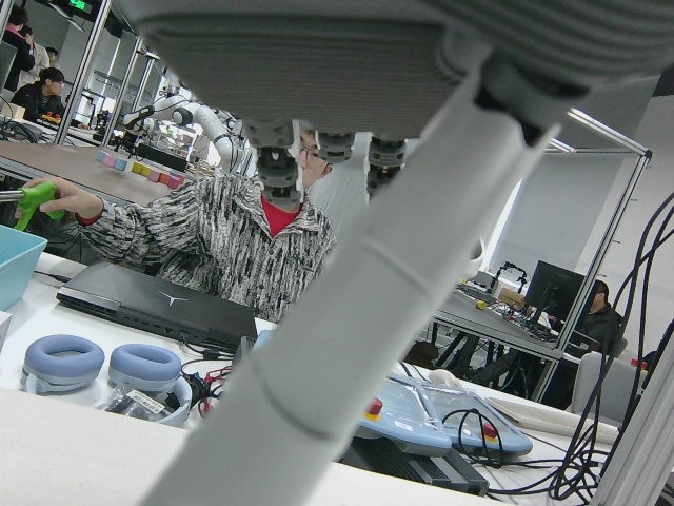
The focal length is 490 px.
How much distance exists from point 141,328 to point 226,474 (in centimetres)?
88.3

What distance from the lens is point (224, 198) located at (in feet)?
4.67

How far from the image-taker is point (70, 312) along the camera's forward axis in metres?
0.83

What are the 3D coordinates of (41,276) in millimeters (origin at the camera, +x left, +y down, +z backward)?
(563, 49, -921)

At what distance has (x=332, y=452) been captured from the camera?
6.8 cm

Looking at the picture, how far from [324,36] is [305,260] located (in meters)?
1.39

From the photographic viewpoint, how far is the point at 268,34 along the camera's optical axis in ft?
0.27

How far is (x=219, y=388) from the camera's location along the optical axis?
0.77 meters

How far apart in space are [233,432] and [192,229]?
1375mm

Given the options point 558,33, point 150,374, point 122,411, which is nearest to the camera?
point 558,33

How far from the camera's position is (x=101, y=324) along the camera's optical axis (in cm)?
83.5

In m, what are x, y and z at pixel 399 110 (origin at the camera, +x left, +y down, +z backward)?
(-0.013, -0.030, -0.104)

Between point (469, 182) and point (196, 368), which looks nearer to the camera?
point (469, 182)

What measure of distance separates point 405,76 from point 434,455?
0.67 meters

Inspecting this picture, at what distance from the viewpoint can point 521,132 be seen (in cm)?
7.3

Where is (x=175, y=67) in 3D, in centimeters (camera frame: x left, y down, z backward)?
(3.1, -3.5, -9.4)

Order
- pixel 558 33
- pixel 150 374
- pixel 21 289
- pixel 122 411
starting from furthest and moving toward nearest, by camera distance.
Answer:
pixel 21 289, pixel 150 374, pixel 122 411, pixel 558 33

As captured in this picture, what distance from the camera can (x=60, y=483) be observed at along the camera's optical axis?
0.35 m

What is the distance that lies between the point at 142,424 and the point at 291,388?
0.46 meters

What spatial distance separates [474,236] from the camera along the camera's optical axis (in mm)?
72

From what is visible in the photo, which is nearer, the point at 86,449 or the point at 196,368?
the point at 86,449

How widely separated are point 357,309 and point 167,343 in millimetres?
870

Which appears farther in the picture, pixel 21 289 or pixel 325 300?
pixel 21 289
